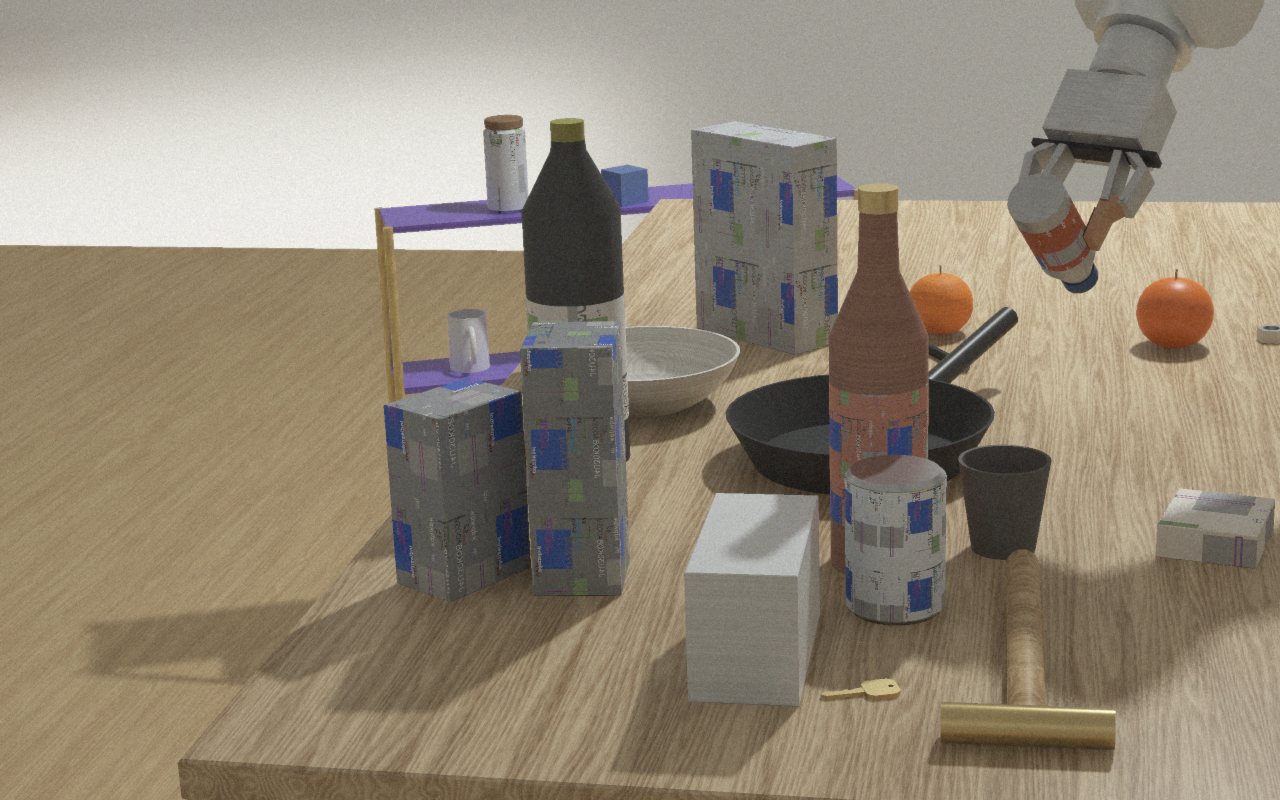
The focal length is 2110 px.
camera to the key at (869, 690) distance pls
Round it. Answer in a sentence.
The camera is separated from the key at (869, 690) by 1.4 m.
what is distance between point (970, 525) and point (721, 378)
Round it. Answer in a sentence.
As the crow flies, point (970, 525) to point (721, 378) is 0.4 m.
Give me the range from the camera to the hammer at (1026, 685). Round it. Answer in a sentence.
The depth at the hammer at (1026, 685) is 1.4 m.
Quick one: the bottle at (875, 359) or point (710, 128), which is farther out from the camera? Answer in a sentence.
Ranking point (710, 128) and the bottle at (875, 359) by depth, the farther comes out as point (710, 128).
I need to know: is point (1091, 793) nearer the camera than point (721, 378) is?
Yes.
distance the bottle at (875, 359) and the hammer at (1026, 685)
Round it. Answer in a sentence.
In the real scene, the bottle at (875, 359) and the hammer at (1026, 685) are separated by 0.3 m, point to point.
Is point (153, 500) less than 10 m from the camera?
Yes.
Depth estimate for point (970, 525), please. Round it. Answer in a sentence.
Point (970, 525) is at a depth of 1.7 m.
